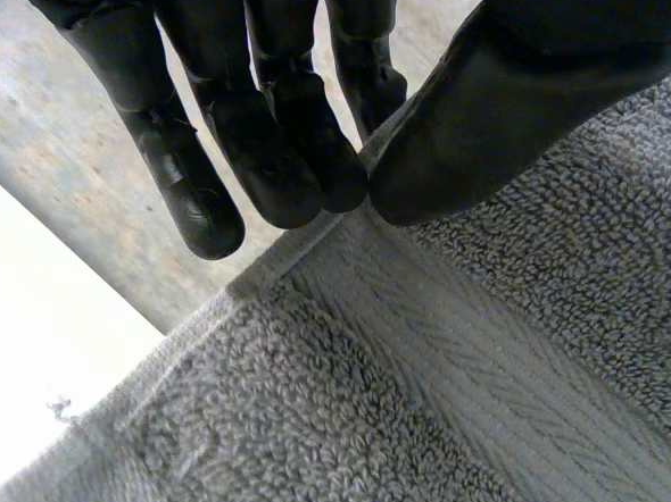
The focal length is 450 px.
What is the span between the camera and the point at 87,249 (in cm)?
65.1

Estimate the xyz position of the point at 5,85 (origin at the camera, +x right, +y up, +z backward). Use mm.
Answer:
(-465, 233, -632)

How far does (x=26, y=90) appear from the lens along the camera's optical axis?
2.078ft

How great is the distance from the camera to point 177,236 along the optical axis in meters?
0.651

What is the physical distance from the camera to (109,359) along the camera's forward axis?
0.568 m

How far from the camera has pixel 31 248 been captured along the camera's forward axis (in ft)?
1.991

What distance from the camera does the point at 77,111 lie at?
0.636m

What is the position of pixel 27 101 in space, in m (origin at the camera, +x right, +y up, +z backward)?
(-0.435, 0.212, -0.635)

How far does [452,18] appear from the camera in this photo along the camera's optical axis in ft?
2.070

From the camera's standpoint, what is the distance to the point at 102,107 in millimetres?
636

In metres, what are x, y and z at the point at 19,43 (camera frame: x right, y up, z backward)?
(-0.441, 0.291, -0.628)

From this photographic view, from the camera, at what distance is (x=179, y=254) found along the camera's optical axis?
2.140ft
